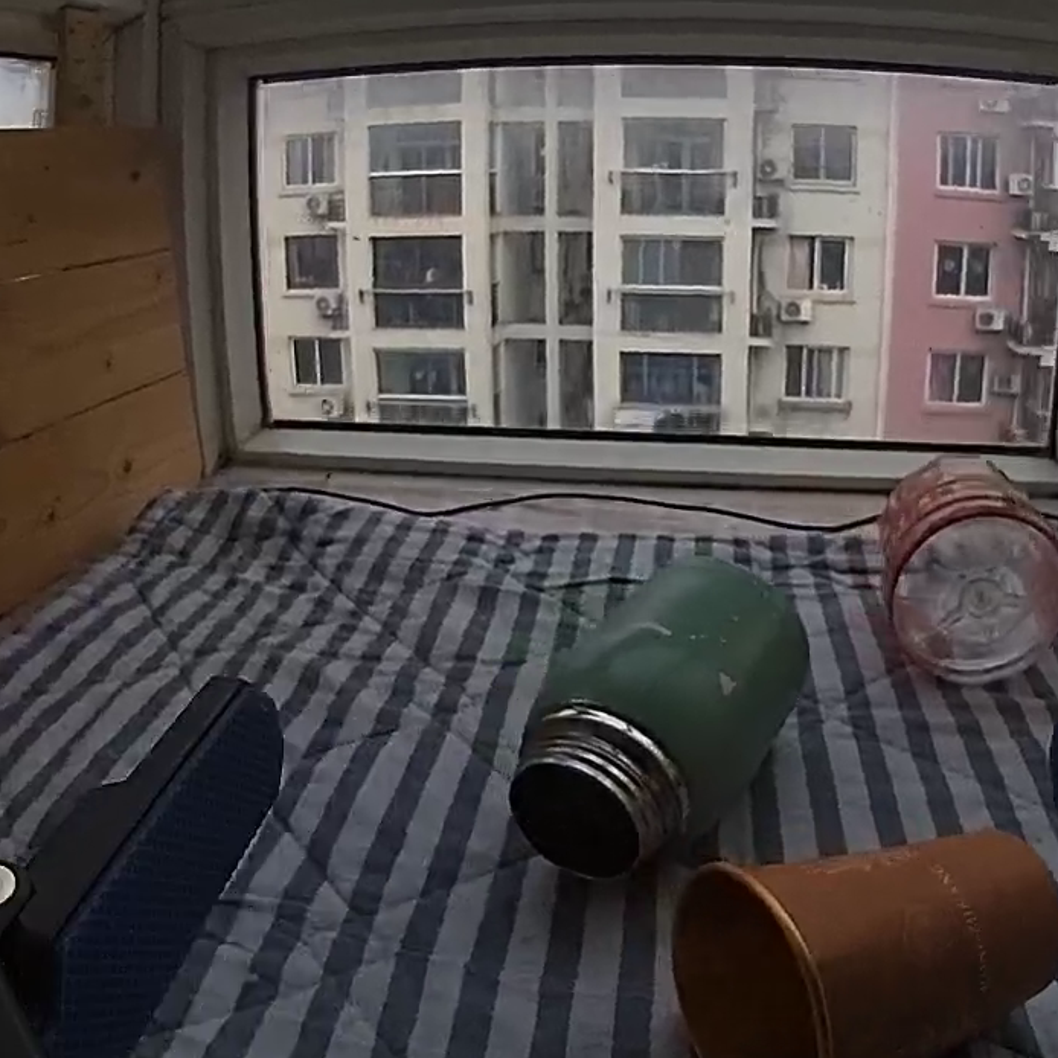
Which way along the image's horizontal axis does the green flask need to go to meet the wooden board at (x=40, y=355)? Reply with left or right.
left
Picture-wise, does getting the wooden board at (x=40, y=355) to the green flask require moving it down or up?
down
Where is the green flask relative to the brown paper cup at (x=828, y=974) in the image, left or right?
left
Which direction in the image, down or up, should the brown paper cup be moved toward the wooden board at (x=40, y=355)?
up
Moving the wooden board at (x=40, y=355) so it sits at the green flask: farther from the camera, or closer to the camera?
closer
